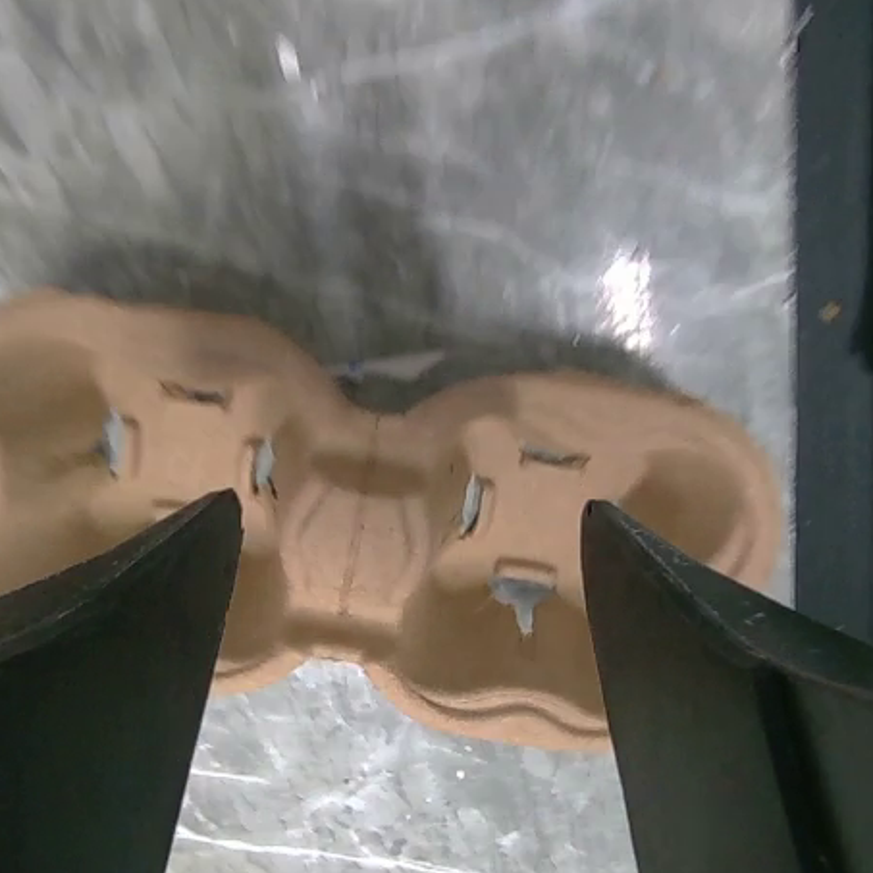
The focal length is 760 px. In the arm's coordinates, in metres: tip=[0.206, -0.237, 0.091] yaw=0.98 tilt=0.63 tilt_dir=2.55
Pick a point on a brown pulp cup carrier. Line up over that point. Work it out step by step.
Brown pulp cup carrier: pixel (409, 552)
Where the gripper would land: (417, 455)
Gap right in the image ≈ -0.002 m
Gap up in the image ≈ -0.026 m
Image right, in the arm's axes = (cos(yaw), sin(yaw)) = (cos(0.98), sin(0.98)) = (0.557, 0.830)
Image up, in the arm's axes = (-sin(yaw), cos(yaw)) = (-0.830, 0.557)
Move = gap right × image right + gap up × image up = -0.002 × (0.557, 0.830) + (-0.026) × (-0.830, 0.557) = (0.020, -0.016) m
Target = tip + move = (0.206, -0.237) + (0.020, -0.016) = (0.226, -0.253) m
Length of the move = √(0.020² + (-0.016)²) = 0.026 m
Already lined up (within 0.02 m)? 0.026 ≥ 0.02, so no
